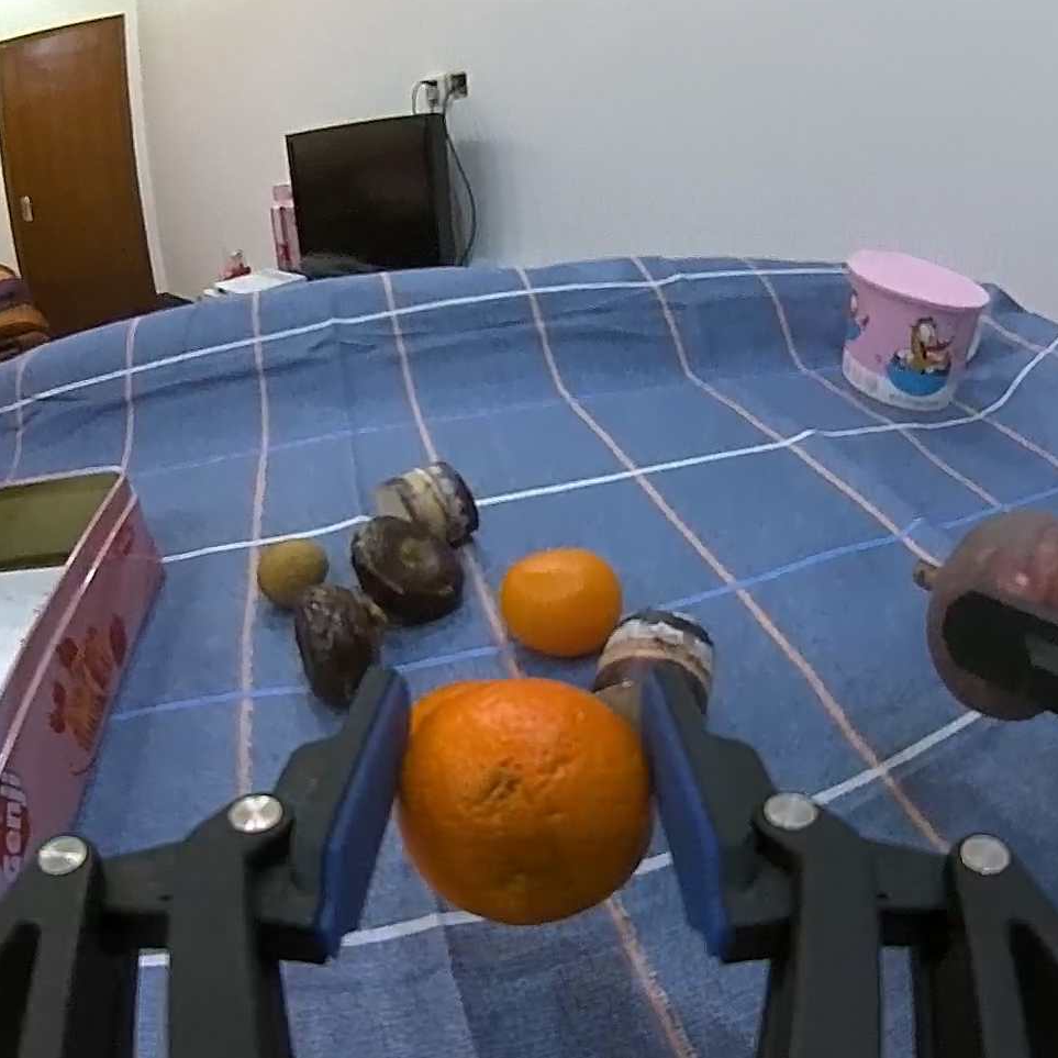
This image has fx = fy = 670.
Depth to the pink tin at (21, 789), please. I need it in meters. Roughly 0.134 meters.
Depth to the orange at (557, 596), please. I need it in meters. Roughly 0.206 meters.
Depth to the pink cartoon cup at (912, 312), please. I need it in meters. Roughly 0.352 meters.
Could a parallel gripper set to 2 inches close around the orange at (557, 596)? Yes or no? yes
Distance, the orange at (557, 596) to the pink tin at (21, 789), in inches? Around 6.8 inches, point to point.
